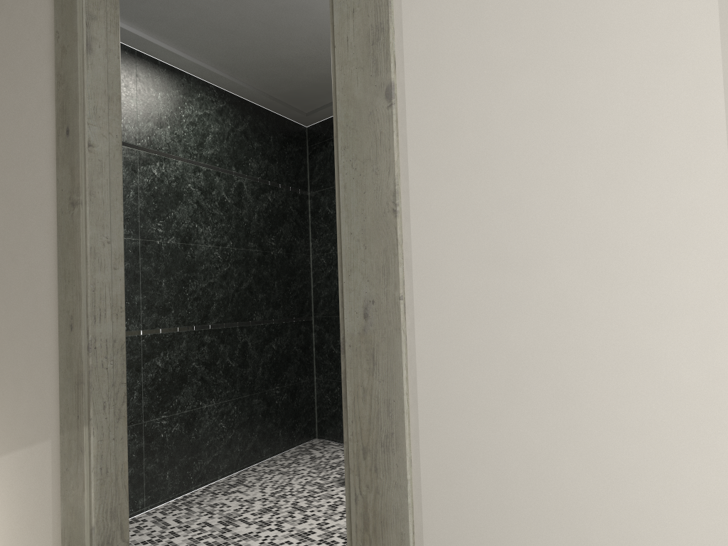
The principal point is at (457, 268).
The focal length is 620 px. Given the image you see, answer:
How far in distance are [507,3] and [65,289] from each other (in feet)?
6.04

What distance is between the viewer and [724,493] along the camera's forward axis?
51.8 inches

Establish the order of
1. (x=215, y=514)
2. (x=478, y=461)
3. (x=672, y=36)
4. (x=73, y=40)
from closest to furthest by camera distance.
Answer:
(x=672, y=36) < (x=478, y=461) < (x=73, y=40) < (x=215, y=514)

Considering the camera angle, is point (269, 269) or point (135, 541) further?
point (269, 269)

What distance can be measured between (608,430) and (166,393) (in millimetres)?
3329

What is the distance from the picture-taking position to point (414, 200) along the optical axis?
156 centimetres

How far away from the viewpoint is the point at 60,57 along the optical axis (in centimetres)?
228

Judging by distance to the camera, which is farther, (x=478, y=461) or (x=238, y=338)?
(x=238, y=338)

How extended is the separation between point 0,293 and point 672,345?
2.55 meters

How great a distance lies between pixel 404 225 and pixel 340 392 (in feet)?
13.0

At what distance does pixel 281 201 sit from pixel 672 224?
4.33 metres

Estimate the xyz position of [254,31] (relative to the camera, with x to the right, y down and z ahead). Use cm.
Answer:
(-121, -141, 371)

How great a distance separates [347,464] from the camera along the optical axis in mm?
1632

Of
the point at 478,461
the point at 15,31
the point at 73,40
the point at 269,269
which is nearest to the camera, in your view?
the point at 478,461

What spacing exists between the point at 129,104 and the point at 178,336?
1466mm

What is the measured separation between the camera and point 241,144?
15.5 ft

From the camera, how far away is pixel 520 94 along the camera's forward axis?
1.48m

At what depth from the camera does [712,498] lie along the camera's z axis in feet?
4.34

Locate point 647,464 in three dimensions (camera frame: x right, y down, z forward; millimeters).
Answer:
(418, 431, 1366)

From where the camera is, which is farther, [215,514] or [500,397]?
[215,514]

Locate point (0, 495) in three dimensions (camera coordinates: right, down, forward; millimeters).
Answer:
(-1794, 893, 2438)

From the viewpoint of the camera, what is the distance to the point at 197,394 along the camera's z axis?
416cm

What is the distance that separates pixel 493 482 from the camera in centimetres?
147
